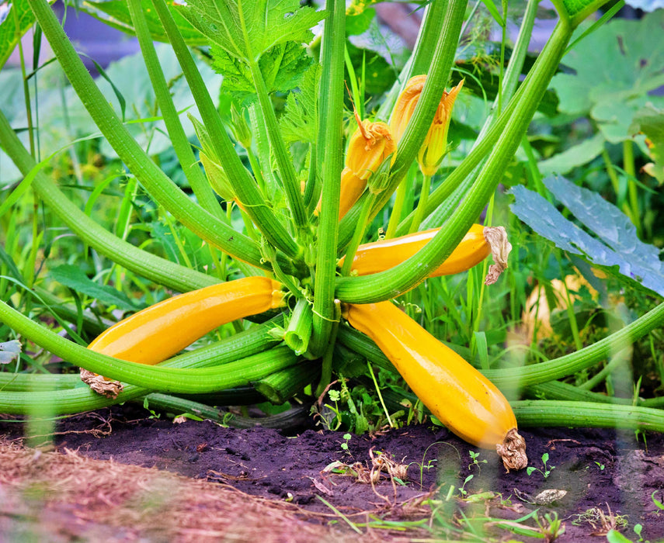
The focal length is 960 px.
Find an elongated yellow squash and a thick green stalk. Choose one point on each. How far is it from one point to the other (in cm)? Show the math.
Elongated yellow squash: at (185, 319), depth ≈ 87.0 cm
Thick green stalk: at (475, 195), depth ≈ 74.3 cm
Gap in the image plane ≈ 26.4 cm
Depth gap = 87.0 − 74.3 = 12.7 cm
Straight-line distance = √(gap in the image plane² + depth gap²) = √(26.4² + 12.7²) = 29.3 cm
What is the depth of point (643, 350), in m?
1.106
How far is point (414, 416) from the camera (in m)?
0.898
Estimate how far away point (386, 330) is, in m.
0.848
